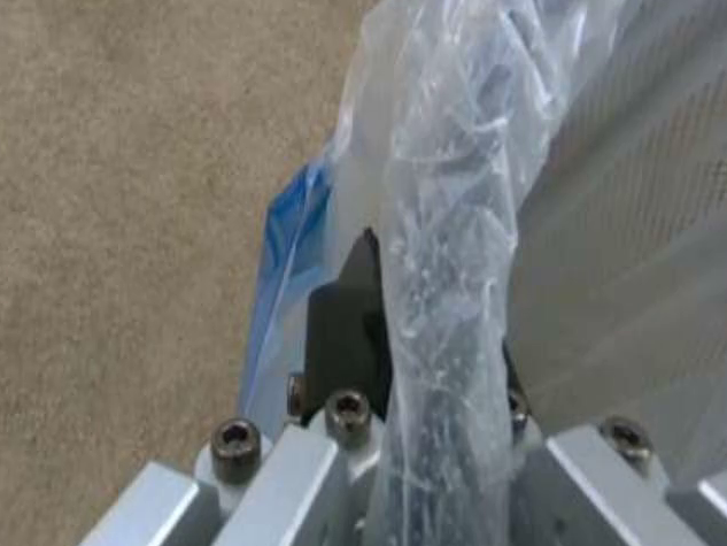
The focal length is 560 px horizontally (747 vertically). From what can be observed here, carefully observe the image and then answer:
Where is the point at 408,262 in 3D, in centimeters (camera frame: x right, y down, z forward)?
(0.8, -0.1, 10.1)

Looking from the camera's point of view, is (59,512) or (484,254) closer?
(484,254)

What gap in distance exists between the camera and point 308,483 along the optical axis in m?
0.082

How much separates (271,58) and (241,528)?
0.383m

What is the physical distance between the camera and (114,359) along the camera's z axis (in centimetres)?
33.5

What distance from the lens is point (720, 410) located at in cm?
22.1

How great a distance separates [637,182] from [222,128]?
0.282m

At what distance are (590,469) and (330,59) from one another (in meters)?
0.386

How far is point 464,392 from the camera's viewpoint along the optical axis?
0.316 ft

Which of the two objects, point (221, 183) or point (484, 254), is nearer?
point (484, 254)

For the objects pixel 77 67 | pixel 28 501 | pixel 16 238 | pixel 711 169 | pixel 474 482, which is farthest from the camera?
pixel 77 67

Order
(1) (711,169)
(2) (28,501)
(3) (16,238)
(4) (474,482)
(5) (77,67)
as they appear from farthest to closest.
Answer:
(5) (77,67)
(3) (16,238)
(2) (28,501)
(1) (711,169)
(4) (474,482)

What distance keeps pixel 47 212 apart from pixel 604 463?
14.17 inches

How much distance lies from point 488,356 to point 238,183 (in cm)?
31.5

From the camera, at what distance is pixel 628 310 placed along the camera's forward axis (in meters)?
0.230

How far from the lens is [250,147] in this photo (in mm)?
398

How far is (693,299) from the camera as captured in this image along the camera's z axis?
0.713 ft

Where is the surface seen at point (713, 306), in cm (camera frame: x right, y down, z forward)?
(13.2, 0.9, 21.4)

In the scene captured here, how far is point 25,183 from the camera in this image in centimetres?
35.1

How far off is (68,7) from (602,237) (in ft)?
1.232

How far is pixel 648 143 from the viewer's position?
0.654 ft

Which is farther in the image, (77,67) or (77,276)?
(77,67)

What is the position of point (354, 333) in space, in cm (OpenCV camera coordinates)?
(-0.2, 1.0, 11.9)
